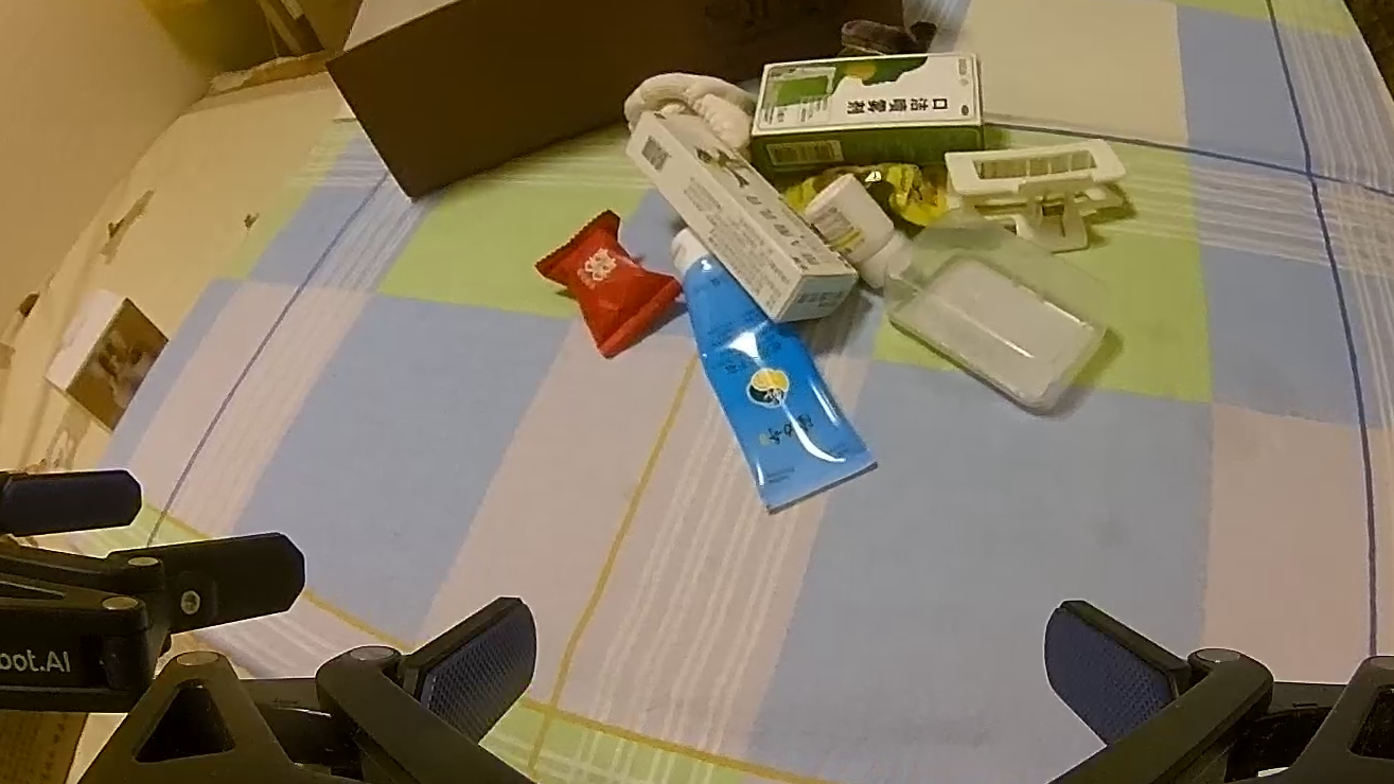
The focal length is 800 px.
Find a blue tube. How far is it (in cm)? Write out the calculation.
Location: (800, 446)
Endpoints: (710, 380), (800, 340)
Apparent span = √((800 - 710)² + (380 - 340)²) = 98 px
Actual span ≈ 4.2 cm
Depth = focal length × actual span / apparent span = 800 × 4.2 / 98 = 34.3 cm
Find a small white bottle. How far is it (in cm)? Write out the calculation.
Location: (847, 217)
Endpoints: (822, 190), (898, 270)
Apparent span = √((898 - 822)² + (270 - 190)²) = 110 px
Actual span ≈ 4.9 cm
Depth = focal length × actual span / apparent span = 800 × 4.9 / 110 = 35.6 cm
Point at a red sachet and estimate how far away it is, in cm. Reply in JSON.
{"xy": [618, 294], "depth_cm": 36.0}
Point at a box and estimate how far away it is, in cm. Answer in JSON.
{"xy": [718, 193], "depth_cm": 33.7}
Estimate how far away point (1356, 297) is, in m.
0.319
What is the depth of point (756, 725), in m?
0.262
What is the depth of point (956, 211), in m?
0.363
